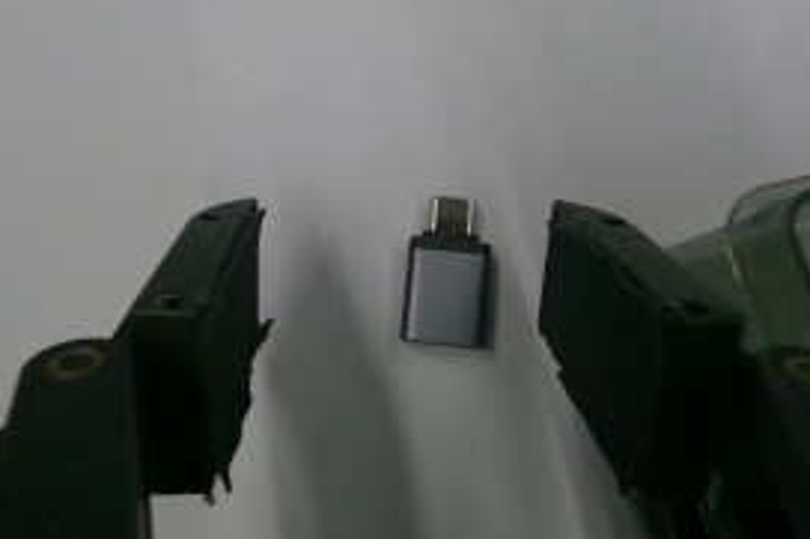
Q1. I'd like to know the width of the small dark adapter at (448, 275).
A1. Approximately 1.3 centimeters

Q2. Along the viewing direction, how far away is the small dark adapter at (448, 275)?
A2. Approximately 11.2 centimeters

